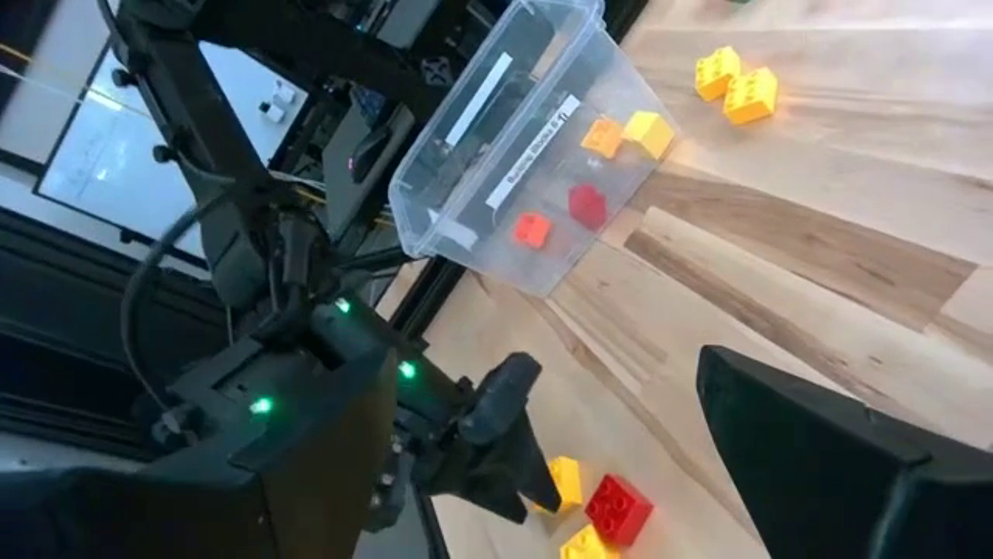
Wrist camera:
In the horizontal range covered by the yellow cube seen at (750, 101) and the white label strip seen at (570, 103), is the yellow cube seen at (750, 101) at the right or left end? right
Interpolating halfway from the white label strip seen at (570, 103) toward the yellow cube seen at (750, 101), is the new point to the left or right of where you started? right
